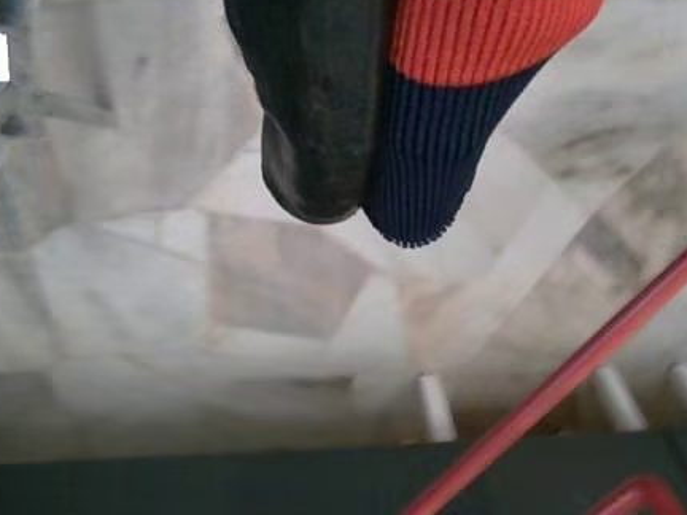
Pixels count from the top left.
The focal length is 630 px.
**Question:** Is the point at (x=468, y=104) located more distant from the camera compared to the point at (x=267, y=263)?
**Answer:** No.

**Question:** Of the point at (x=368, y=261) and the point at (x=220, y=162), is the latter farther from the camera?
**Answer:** No.

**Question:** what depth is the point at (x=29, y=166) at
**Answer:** 0.870 meters.

